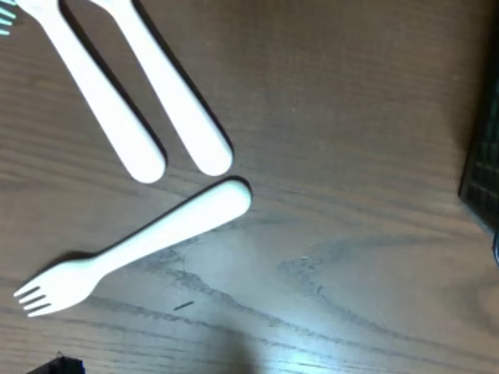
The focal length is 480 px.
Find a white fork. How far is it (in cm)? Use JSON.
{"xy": [63, 283], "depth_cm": 29.1}
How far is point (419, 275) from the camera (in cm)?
31.2
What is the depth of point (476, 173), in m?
0.279
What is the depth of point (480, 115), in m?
0.285
